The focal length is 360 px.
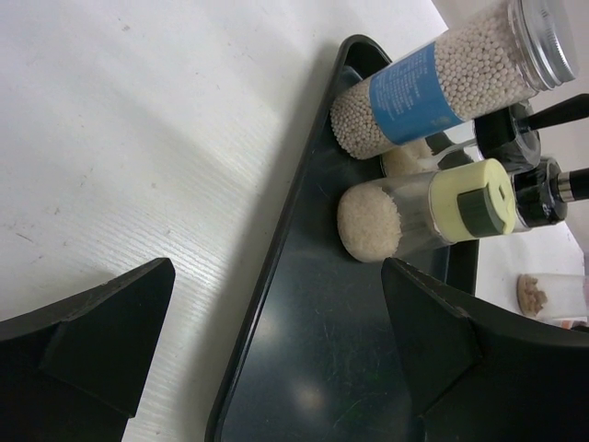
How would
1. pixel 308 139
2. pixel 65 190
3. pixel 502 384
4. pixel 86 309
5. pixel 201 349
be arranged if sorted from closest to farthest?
pixel 502 384 < pixel 86 309 < pixel 65 190 < pixel 201 349 < pixel 308 139

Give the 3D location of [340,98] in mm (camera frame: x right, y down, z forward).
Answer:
(42, -99, 280)

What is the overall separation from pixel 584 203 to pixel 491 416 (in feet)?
2.761

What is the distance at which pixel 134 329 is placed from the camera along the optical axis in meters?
0.117

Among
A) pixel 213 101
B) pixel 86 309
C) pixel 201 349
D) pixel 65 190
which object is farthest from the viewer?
pixel 213 101

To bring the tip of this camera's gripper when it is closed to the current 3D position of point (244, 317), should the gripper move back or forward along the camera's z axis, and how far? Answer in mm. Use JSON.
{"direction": "forward", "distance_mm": 60}

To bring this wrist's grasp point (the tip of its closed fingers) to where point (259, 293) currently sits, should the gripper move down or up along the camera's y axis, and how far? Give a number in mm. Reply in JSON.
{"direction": "down", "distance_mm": 20}

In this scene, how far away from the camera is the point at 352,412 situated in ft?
0.830

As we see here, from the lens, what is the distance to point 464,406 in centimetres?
7.8

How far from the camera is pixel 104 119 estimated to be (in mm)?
177

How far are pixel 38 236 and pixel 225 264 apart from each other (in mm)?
91

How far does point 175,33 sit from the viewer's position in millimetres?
209

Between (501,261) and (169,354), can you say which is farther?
(501,261)

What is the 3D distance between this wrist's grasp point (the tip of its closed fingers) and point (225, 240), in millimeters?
69

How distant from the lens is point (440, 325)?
90 millimetres

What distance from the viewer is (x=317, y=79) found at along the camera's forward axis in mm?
287

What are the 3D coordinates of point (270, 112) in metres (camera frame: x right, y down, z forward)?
(-0.012, -0.078, 0.247)

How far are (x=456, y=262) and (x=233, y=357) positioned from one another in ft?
0.910

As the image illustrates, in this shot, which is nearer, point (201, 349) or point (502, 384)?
point (502, 384)

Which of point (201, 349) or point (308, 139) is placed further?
point (308, 139)

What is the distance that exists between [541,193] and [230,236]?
0.243 m

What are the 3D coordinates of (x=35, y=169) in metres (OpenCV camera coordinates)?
(-0.110, -0.025, 0.155)

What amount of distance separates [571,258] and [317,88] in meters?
0.709

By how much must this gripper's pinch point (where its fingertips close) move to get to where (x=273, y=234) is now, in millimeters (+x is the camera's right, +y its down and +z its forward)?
(-4, -12, 70)

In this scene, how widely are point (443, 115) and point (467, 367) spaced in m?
0.194

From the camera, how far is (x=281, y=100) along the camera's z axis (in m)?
0.257

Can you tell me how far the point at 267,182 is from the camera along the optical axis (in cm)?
23.7
